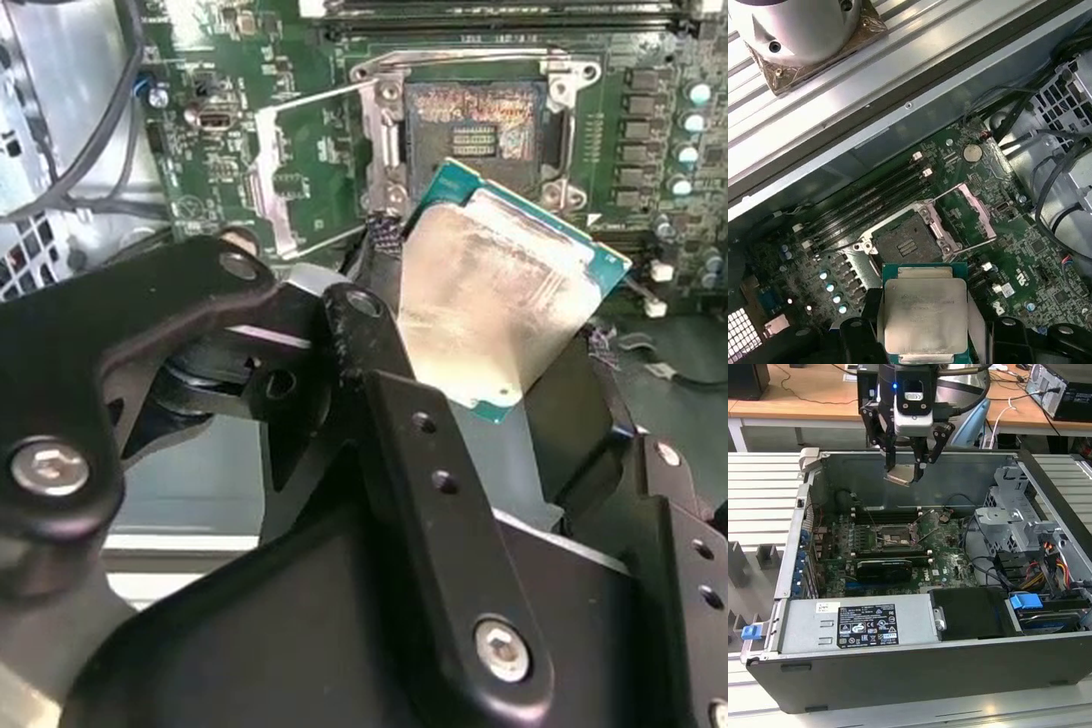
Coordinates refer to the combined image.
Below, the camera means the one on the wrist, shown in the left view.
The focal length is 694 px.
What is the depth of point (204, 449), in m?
0.275
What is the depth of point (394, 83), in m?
0.279
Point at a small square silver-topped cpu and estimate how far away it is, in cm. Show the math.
Pixel: (497, 304)
Opposite edges: (402, 249), (565, 343)
Apparent size = sqrt((565 - 402)^2 + (343 - 249)^2) = 188 px
Real size ≈ 4.1 cm
Distance = focal length * real size / apparent size = 694 * 4.1 / 188 = 15.1 cm
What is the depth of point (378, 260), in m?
0.134
